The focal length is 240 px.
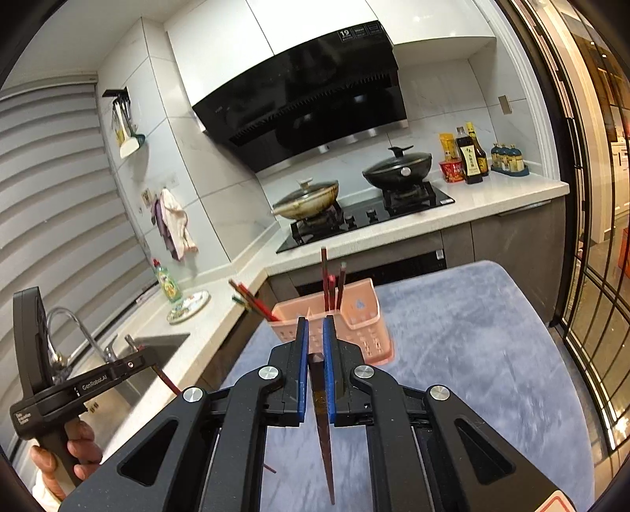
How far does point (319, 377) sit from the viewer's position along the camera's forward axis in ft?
0.350

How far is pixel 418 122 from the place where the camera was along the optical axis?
1071mm

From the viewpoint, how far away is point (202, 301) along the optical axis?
33.59 inches

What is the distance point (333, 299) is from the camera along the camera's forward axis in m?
0.347

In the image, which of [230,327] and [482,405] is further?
[230,327]

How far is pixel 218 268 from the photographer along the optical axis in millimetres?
1007

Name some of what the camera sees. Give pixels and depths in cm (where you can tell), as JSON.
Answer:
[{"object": "dark brown chopstick", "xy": [322, 425]}, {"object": "pink slotted utensil basket", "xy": [366, 334], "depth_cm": 37.9}]

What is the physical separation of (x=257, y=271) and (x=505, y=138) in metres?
1.433

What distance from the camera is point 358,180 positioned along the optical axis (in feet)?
4.240

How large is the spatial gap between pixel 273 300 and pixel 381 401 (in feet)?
3.125

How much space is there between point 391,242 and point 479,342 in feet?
1.706

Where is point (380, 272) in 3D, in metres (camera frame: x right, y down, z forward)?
(0.236, 0.027, 0.879)

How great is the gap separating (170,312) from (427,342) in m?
0.922

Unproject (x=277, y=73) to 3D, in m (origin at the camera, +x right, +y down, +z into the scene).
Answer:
(-0.160, -0.781, 0.760)

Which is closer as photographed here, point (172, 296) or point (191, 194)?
point (191, 194)

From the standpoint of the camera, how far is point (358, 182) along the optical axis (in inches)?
50.98

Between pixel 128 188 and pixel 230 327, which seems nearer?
pixel 230 327

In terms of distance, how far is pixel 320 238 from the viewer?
0.988 metres
